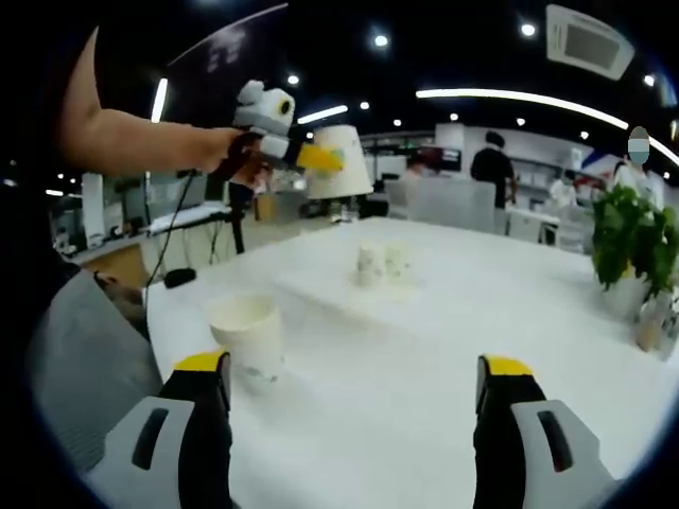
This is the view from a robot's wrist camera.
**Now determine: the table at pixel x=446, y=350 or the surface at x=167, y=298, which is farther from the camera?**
surface at x=167, y=298

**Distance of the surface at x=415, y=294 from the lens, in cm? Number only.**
42.5

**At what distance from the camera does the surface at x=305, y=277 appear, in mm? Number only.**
504

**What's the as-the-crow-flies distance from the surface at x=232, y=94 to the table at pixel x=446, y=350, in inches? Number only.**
32.4

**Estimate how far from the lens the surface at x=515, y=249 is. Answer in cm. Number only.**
71.3

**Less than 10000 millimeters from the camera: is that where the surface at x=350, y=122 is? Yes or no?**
yes

